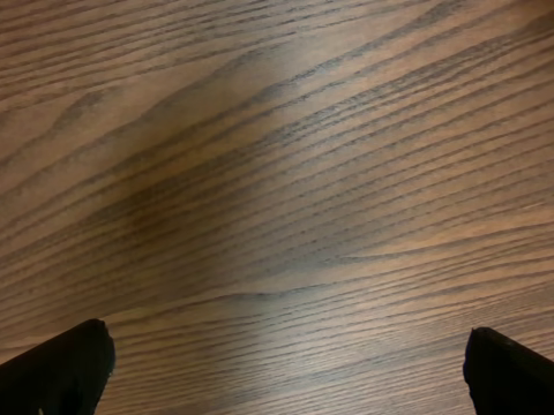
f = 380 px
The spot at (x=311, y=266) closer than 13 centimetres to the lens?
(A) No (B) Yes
A
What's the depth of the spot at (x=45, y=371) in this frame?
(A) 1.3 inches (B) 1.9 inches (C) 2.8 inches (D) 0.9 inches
C
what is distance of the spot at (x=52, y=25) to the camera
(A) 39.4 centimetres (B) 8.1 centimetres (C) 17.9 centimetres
C
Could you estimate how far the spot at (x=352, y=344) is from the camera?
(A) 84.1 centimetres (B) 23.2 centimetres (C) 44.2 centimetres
B
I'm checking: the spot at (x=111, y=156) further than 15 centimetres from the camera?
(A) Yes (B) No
A
